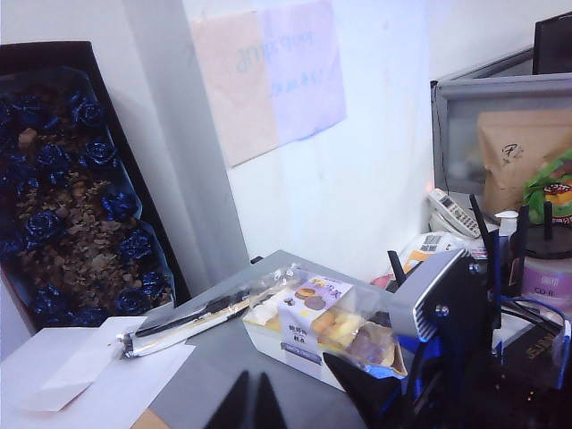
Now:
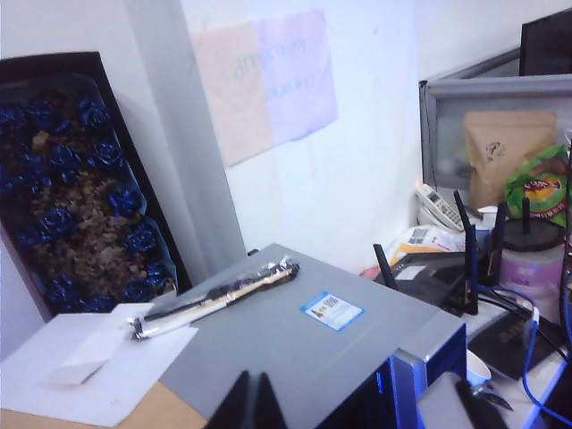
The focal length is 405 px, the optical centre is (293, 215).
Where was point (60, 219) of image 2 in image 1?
[47, 223]
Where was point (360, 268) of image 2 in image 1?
[371, 276]
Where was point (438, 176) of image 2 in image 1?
[450, 180]
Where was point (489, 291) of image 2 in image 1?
[510, 303]
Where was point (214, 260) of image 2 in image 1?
[215, 268]
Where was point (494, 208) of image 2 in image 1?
[513, 213]
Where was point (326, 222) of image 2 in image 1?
[334, 228]
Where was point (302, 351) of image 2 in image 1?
[314, 374]
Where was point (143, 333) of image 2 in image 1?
[134, 351]
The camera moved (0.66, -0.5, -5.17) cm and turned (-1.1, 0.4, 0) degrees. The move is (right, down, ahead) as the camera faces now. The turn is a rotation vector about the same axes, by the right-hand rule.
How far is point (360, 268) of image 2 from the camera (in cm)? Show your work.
Match in image 1: (371, 276)
Lens distortion: small
Corrected for the turn = (371, 276) rotated by (1.1, -0.4, 0) degrees = (368, 268)
Parallax in x = 368 - 360 = 8 px, too small to triangulate
Depth by eye ≈ 101.4 cm
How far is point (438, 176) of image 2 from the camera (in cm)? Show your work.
Match in image 1: (450, 180)
Lens distortion: small
Corrected for the turn = (450, 180) rotated by (1.1, -0.4, 0) degrees = (447, 172)
Parallax in x = 447 - 438 = 9 px, too small to triangulate
Depth by eye ≈ 126.3 cm
